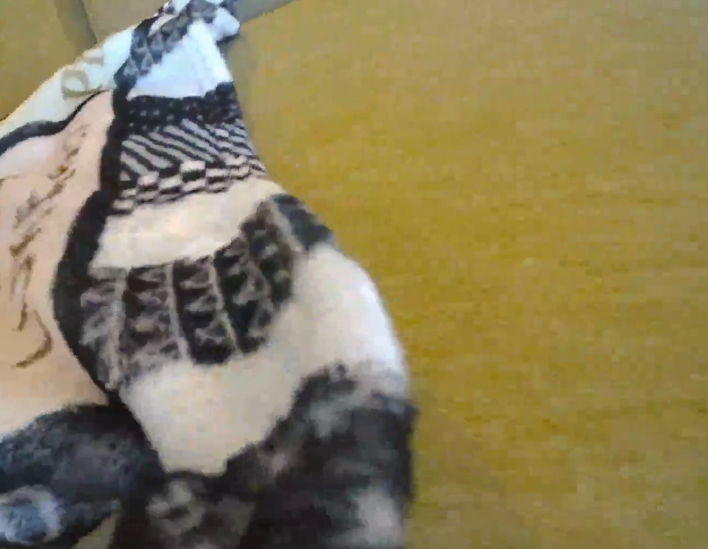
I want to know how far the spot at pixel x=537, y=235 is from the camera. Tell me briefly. Somewhere near 17.7 centimeters.
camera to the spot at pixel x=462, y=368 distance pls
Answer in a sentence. It's roughly 15.2 centimeters from the lens.
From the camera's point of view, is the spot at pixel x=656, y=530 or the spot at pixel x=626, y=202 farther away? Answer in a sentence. The spot at pixel x=626, y=202 is further away.
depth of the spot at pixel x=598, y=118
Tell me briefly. 20.6 centimeters.
